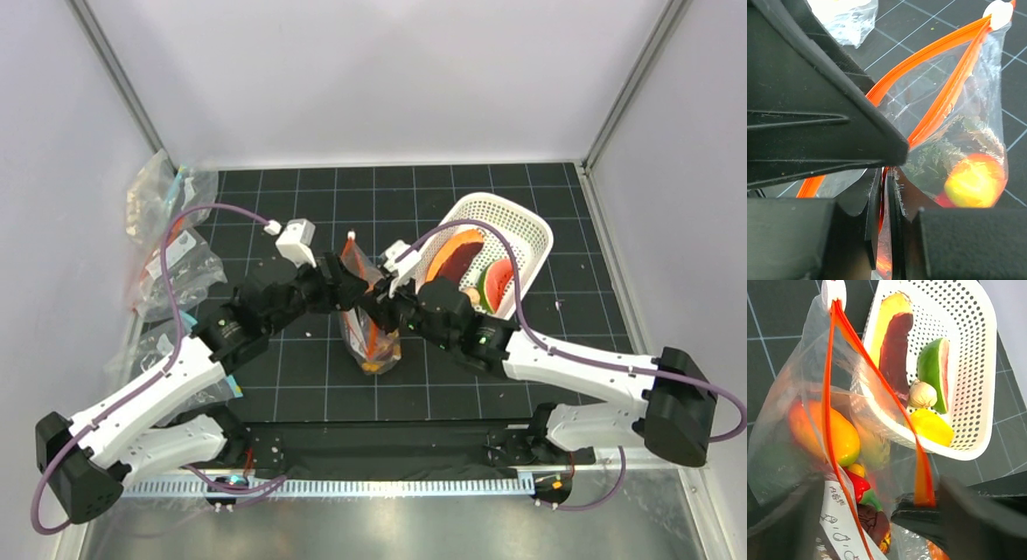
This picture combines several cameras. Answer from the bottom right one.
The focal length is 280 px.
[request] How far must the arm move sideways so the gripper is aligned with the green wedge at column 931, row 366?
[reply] 0.080 metres to the right
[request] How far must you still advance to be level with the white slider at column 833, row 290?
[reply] around 0.059 metres
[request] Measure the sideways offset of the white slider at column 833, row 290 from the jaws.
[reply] 0.022 metres to the left
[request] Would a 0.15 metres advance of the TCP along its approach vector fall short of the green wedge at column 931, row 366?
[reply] yes
